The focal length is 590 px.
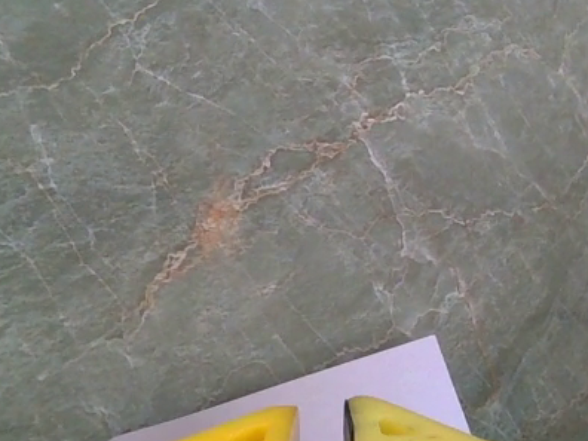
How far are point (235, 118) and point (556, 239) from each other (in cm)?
13.9

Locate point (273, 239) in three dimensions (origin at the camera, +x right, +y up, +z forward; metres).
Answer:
(-0.005, -0.005, 0.153)

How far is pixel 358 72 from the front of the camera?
19.4cm

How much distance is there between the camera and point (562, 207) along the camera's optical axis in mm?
233

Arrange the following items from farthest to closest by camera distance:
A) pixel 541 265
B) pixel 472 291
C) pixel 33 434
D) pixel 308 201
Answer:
1. pixel 541 265
2. pixel 472 291
3. pixel 308 201
4. pixel 33 434

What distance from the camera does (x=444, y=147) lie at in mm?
205

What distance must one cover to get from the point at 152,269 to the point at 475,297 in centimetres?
10.7

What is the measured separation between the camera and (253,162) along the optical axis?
0.519 ft

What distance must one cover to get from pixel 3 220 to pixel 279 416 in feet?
0.238

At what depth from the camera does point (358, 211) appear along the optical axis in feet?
0.566

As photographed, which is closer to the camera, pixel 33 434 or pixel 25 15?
pixel 33 434

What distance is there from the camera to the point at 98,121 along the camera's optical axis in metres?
0.138

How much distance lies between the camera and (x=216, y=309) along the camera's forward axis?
13.8 centimetres

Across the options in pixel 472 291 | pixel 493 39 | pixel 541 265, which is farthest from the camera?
pixel 493 39

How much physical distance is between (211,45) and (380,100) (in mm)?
61

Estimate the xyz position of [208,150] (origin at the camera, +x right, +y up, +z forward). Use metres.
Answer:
(-0.022, 0.018, 0.152)

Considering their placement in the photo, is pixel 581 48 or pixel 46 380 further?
pixel 581 48

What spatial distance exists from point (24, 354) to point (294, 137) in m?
0.091

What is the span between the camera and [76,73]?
5.49 inches

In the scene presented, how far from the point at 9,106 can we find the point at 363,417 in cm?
10.0

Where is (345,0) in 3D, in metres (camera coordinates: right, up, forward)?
(0.018, 0.077, 0.203)

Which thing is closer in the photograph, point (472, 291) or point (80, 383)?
point (80, 383)

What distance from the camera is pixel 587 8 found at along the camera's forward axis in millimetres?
318
